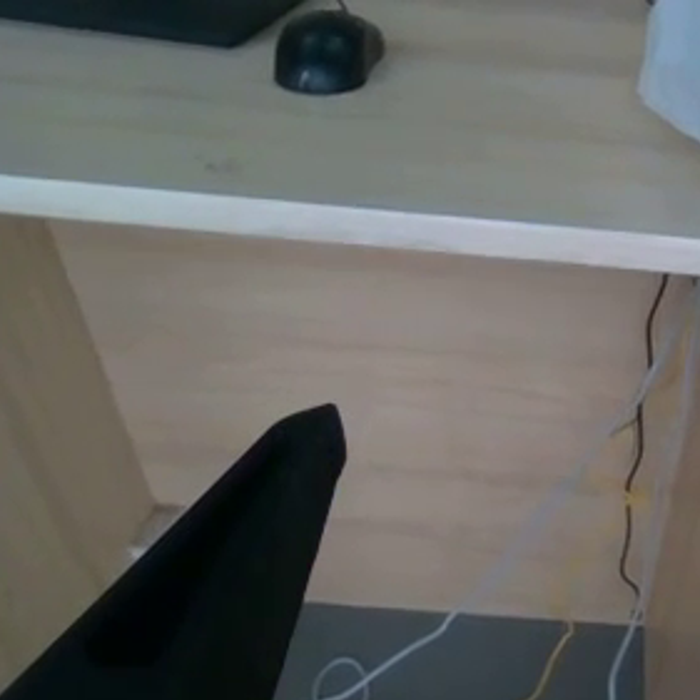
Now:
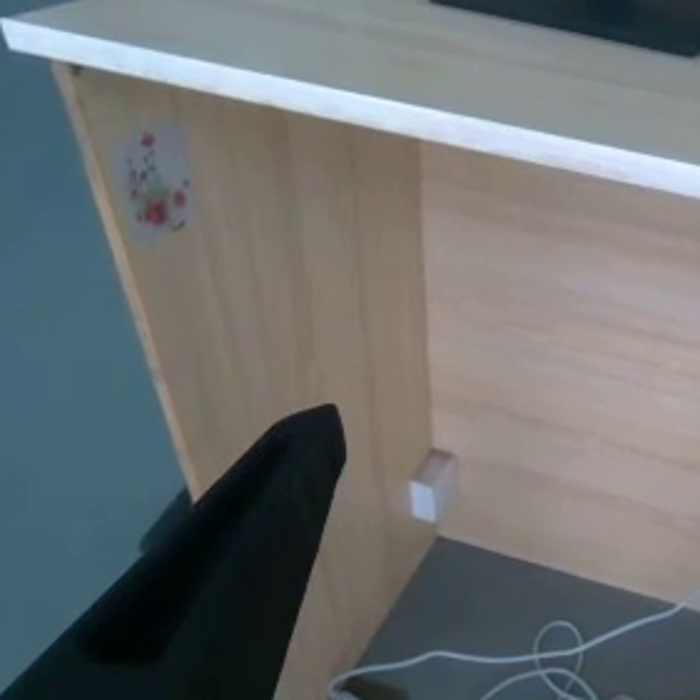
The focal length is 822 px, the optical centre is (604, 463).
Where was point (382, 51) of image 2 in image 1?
out of view
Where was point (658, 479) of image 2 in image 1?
[406, 493]
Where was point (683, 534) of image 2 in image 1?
[448, 543]
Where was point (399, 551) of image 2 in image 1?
hidden
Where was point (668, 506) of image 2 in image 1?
[424, 519]
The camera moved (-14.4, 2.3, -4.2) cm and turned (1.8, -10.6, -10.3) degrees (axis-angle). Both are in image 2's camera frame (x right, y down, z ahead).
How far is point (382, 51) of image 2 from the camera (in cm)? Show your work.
In image 1: out of view, so can't triangulate
Estimated depth: about 50.8 cm
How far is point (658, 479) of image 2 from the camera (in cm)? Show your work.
In image 1: (406, 493)
Lens distortion: small
With the camera's turn undone = (406, 493) rotated by (-1.8, 10.6, 10.3) degrees = (556, 496)
Shift in x = 556 - 658 = -102 px
Pixels from centre = 556 - 604 = -48 px
Depth = (focal length * move right - pixels from centre * move ahead) / shift = (822 * (-14.4) - (-48) * (-4.2)) / (-102) = (-11836.8 - 201.6) / (-102) = -12038.4 / (-102) = 118.0 cm
